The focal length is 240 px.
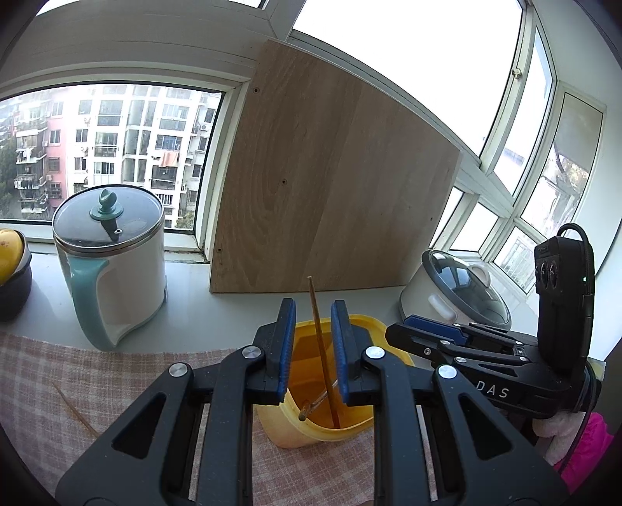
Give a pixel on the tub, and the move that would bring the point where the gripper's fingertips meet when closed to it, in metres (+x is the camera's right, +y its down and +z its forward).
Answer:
(288,432), offset (-0.021, 0.134, 0.036)

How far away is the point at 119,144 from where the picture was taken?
29.3 centimetres

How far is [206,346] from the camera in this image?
0.295 metres

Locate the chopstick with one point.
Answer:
[319,331]

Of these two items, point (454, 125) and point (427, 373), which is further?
point (454, 125)

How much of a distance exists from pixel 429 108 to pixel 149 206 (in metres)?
0.687

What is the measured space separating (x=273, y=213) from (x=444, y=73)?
632 millimetres

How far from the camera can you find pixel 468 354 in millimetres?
111

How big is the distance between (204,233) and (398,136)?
0.419 metres

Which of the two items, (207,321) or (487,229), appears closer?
(207,321)

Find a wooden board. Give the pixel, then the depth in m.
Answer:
[331, 187], 0.394 m

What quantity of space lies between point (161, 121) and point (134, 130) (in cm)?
5.4

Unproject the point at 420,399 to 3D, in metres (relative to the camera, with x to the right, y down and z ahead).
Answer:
(0.037, 0.053, 0.064)

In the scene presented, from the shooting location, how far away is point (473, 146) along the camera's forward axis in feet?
2.294

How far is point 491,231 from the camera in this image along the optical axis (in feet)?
4.119

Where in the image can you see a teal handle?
(86, 298)

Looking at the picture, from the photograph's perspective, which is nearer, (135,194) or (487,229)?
(135,194)

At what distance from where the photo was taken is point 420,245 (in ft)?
1.963

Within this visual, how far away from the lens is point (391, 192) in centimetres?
46.1

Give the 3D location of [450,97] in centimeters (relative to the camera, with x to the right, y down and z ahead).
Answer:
(41.7, -44.6, 53.0)

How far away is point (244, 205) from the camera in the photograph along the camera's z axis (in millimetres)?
342
